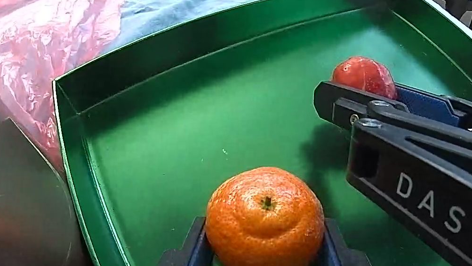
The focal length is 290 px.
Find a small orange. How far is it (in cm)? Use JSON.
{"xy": [264, 219], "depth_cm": 9.2}
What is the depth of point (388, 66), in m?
0.204
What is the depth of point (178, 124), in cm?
16.0
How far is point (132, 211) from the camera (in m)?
0.130
